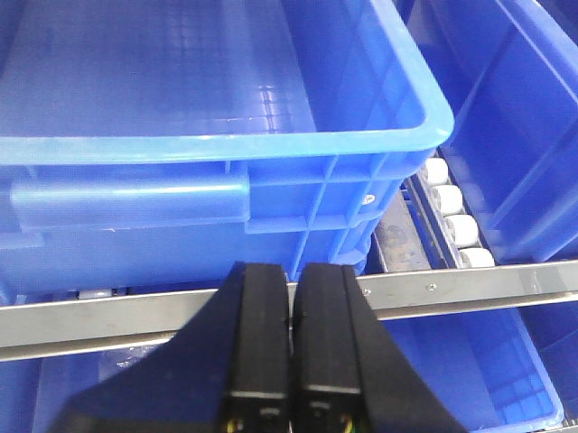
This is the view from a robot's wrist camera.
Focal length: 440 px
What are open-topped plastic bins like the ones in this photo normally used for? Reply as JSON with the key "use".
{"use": "storing and sorting parts or other small items"}
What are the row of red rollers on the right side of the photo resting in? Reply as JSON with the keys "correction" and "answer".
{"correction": "the rollers are white, not red", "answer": "a metal track"}
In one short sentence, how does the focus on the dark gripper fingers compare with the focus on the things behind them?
The gripper fingers are blurry, while the things behind them look sharper.
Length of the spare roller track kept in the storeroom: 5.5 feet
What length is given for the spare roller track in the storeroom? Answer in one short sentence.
The spare roller track is 5.5 feet long.
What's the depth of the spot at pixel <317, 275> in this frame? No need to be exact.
108 mm
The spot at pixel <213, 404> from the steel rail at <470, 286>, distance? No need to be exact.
356 mm
